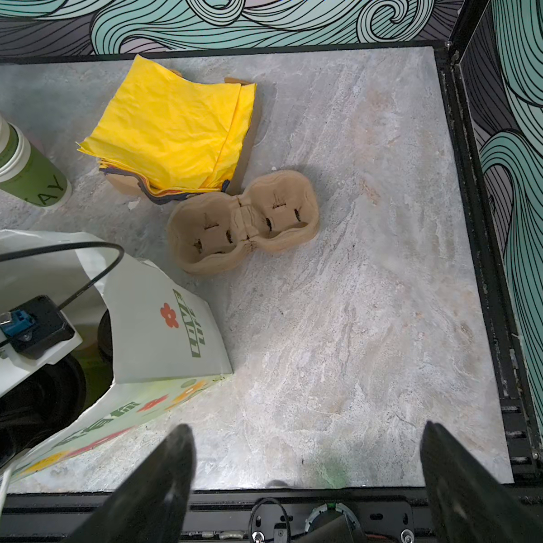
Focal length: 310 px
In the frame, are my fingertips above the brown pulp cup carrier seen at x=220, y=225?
no

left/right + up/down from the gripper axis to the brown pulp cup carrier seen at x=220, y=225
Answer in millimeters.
left: 131 mm, down: 67 mm

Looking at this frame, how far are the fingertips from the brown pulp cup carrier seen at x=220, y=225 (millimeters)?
~414 mm

